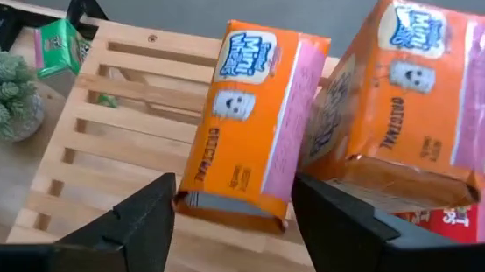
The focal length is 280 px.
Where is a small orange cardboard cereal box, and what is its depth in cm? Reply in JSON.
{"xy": [253, 122], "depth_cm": 9.5}
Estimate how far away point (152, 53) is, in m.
0.261
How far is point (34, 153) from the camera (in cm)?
41.7
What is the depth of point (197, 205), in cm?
9.8
